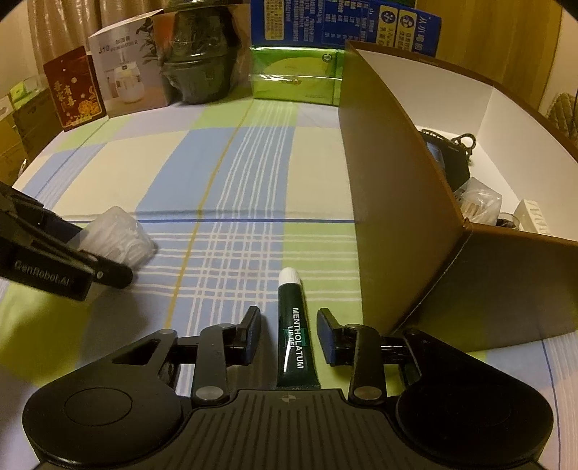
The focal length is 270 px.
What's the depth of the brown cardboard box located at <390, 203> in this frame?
about 4.9 in

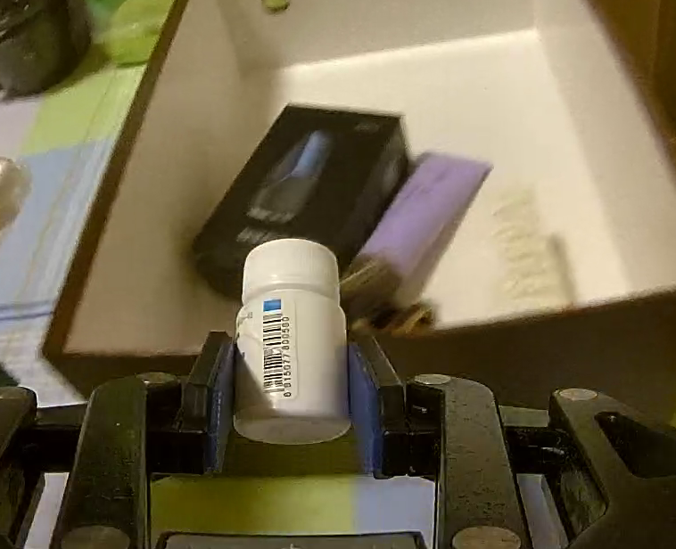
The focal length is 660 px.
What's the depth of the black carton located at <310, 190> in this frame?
about 14.1 in

